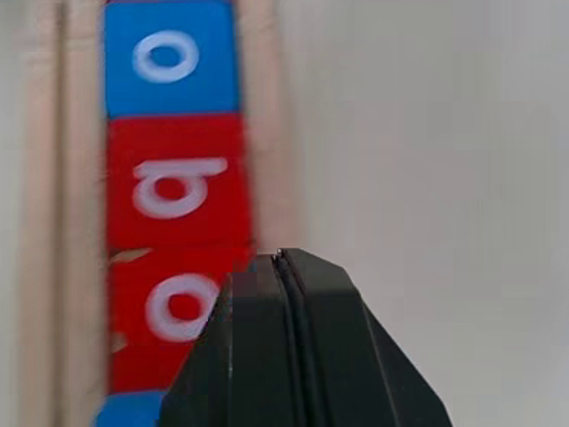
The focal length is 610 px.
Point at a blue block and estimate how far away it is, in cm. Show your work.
Pixel: (170, 48)
Endpoints: (104, 59), (234, 53)
Apparent size = sqrt((234 - 104)^2 + (59 - 53)^2) = 130 px
Actual size: about 3.1 cm
Depth = focal length * actual size / apparent size = 610 * 3.1 / 130 = 14.5 cm
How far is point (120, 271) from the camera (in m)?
0.13
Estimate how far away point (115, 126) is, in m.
0.14
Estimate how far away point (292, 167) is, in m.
0.14
